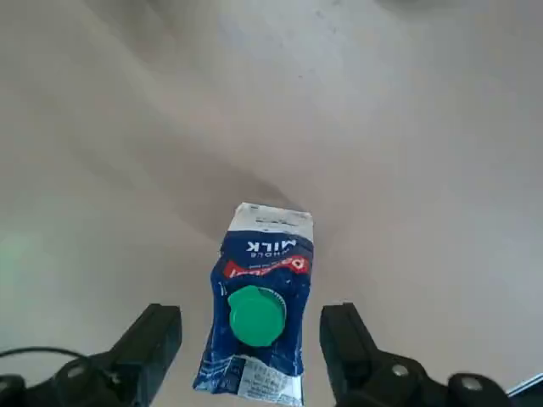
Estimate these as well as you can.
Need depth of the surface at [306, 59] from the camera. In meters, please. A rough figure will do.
0.32 meters.

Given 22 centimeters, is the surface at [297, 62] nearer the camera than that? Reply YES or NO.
NO.

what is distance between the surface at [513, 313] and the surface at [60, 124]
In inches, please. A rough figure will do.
22 inches.

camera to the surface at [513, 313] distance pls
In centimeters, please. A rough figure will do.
39 centimeters.

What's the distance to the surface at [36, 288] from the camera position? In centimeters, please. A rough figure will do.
42 centimeters.

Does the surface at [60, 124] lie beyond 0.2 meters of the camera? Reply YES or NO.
YES.

